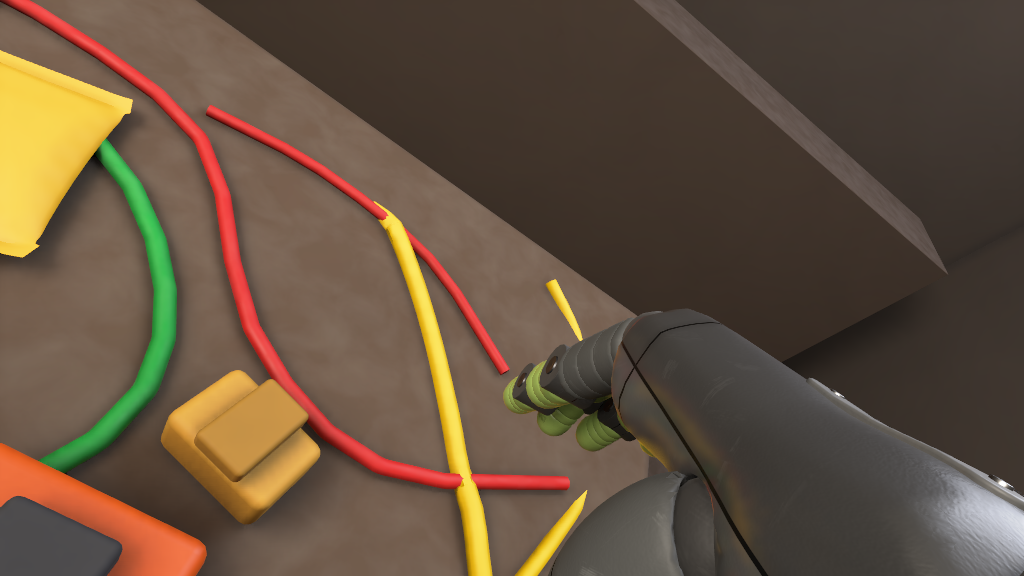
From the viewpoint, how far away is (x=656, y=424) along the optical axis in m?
0.110

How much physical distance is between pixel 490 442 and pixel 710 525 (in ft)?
1.584

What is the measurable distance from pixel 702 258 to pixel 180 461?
4.960ft

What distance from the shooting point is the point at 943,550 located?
62mm

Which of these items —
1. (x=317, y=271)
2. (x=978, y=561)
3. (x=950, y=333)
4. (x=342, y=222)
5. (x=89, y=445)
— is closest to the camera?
(x=978, y=561)

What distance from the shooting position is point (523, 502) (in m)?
0.537

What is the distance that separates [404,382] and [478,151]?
1180 mm

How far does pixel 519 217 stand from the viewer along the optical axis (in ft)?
5.672

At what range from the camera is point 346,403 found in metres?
0.492

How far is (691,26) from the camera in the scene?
1428 mm

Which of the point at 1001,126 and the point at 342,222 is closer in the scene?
the point at 342,222

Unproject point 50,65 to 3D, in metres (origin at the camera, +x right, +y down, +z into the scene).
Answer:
(-0.417, -0.201, 0.512)

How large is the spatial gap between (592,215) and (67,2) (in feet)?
4.243

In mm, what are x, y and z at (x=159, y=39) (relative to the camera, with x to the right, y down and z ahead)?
(-373, -263, 599)

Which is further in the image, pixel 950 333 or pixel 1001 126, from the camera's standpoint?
pixel 950 333

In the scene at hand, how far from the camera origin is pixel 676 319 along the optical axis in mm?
131

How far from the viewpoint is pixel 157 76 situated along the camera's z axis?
572 mm

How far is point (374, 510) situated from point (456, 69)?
1.263 meters

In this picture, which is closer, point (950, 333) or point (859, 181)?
point (859, 181)

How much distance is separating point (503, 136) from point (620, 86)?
345 mm

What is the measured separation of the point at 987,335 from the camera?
1590 mm

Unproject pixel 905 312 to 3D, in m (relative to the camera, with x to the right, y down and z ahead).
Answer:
(1.297, 0.081, 1.866)

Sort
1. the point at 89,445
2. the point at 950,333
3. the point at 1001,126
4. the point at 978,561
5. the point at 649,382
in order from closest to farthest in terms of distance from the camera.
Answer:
the point at 978,561
the point at 649,382
the point at 89,445
the point at 1001,126
the point at 950,333
